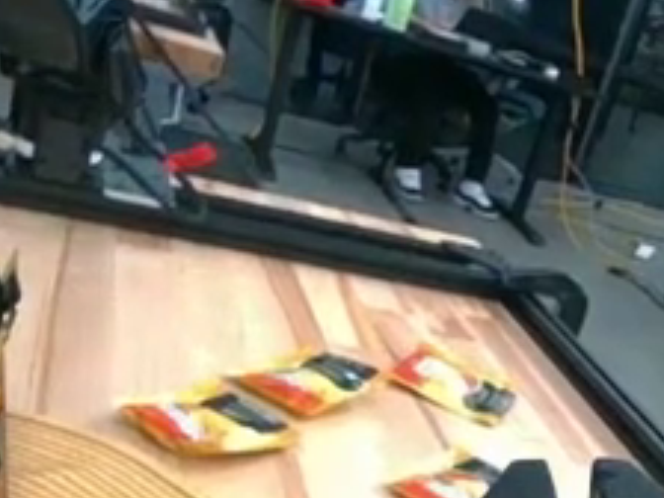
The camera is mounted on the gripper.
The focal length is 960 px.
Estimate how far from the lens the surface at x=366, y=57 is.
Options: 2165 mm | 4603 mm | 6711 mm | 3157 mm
4603 mm
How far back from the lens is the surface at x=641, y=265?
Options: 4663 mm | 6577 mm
4663 mm
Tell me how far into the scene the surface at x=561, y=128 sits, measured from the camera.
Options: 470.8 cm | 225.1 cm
470.8 cm
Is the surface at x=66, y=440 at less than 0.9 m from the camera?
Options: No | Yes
Yes
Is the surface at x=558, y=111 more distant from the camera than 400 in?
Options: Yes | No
No
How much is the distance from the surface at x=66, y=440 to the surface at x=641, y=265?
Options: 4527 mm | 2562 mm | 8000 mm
4527 mm
